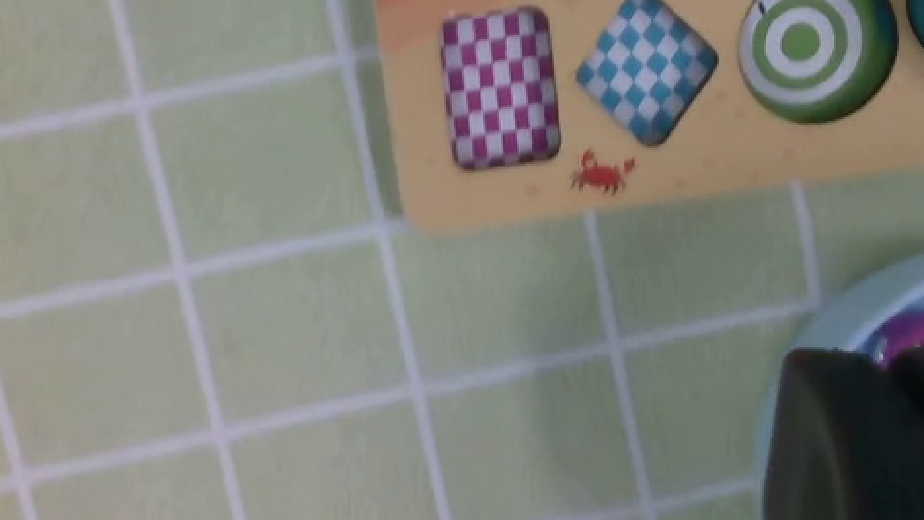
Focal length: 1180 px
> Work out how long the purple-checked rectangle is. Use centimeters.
3.3 cm
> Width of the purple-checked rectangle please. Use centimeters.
2.4 cm
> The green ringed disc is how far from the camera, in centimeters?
25.5 cm
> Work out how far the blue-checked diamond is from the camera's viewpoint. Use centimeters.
25.4 cm
